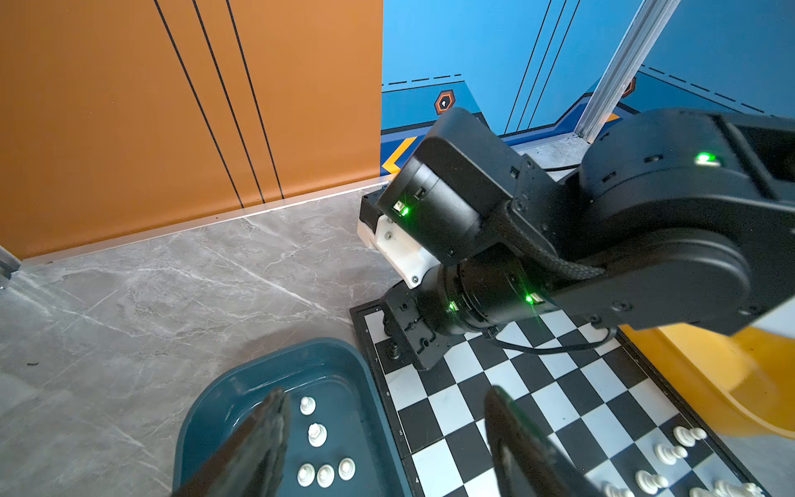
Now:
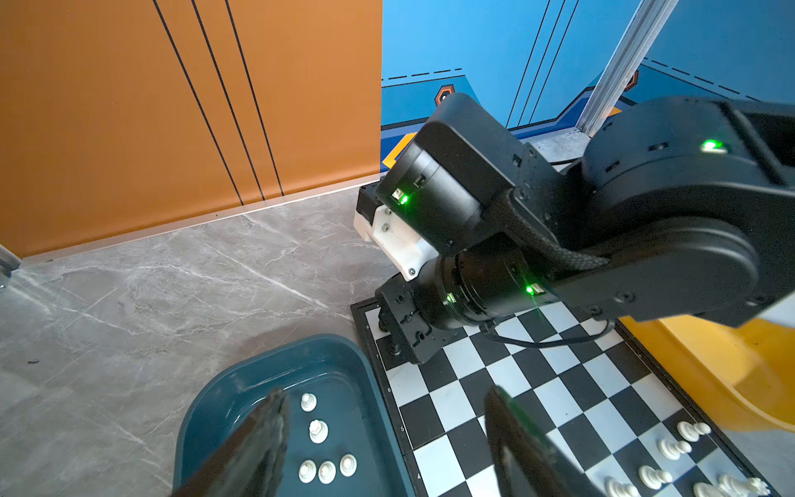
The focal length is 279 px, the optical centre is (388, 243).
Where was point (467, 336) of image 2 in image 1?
[466, 340]
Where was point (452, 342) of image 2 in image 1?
[452, 347]
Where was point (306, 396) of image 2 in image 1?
[305, 400]
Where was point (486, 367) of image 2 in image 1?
[484, 371]
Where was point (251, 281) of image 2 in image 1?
[251, 284]
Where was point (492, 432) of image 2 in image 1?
on the gripper
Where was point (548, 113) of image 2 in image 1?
[546, 118]
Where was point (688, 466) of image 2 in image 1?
[684, 471]
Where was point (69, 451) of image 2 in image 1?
[68, 453]
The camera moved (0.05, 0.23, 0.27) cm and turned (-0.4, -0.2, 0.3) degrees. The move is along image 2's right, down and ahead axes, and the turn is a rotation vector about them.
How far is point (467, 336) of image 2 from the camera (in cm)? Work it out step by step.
In image 1: (466, 340)
Lens distortion: small
Without the rotation = (466, 340) rotated by (0.4, 0.2, -0.3) degrees = (467, 338)
Parallax in y = 338 - 336 = 2 px, too small to triangulate
Depth by eye ≈ 33.5 cm
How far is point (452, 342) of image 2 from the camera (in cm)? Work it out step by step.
In image 1: (452, 347)
Lens distortion: small
Without the rotation = (452, 347) rotated by (0.4, 0.2, -0.3) degrees = (453, 345)
Parallax in y = 345 - 342 = 3 px, too small to triangulate
Depth by eye ≈ 32.9 cm
